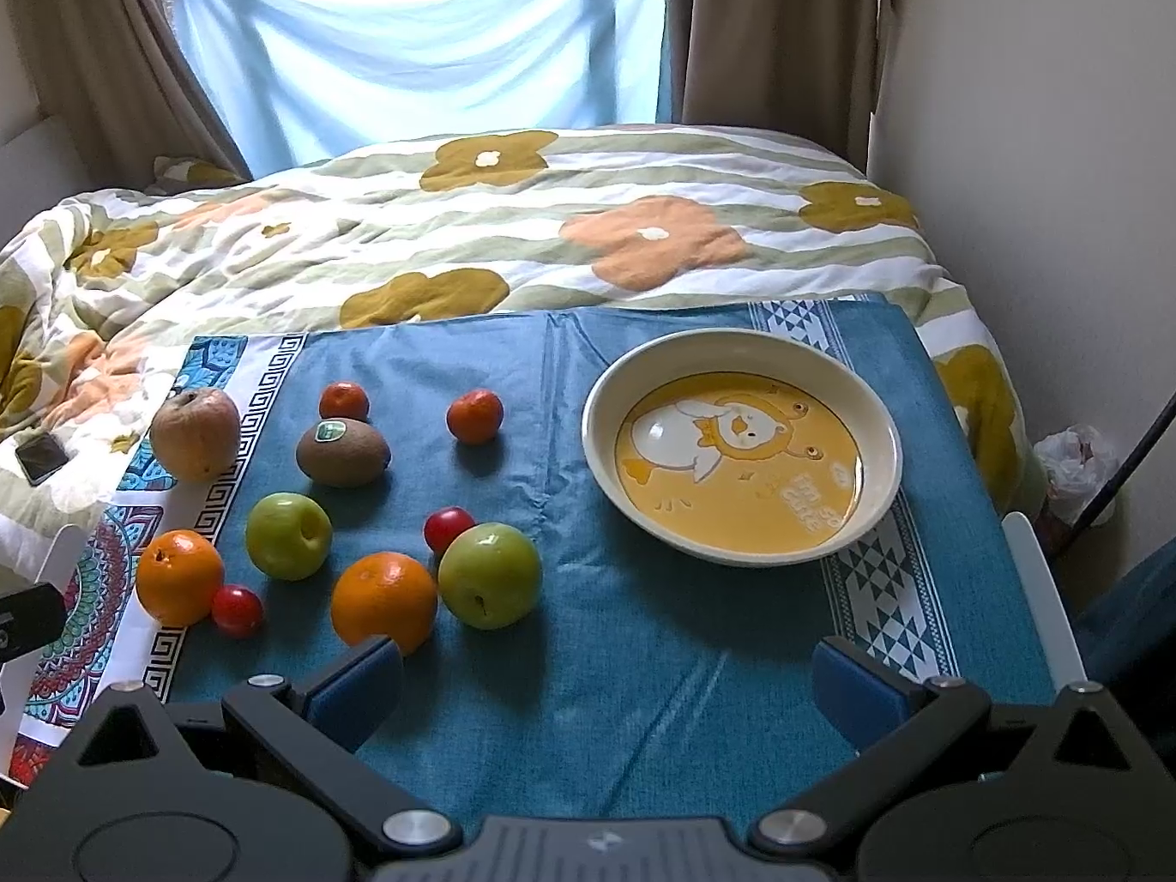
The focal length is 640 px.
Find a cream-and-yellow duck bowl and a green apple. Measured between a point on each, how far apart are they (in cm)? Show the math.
Cream-and-yellow duck bowl: at (744, 449), depth ≈ 41.2 cm
Green apple: at (491, 564), depth ≈ 31.8 cm
Difference in the image plane ≈ 16.2 cm
Depth difference = 41.2 − 31.8 = 9.4 cm
Straight-line distance = √(difference in the image plane² + depth difference²) = √(16.2² + 9.4²) = 18.7 cm
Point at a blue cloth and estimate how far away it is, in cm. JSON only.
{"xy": [653, 689], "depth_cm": 31.5}
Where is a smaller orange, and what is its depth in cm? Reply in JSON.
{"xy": [386, 592], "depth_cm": 31.1}
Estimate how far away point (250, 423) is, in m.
0.457
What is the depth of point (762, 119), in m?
1.366
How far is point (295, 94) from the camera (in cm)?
134.0
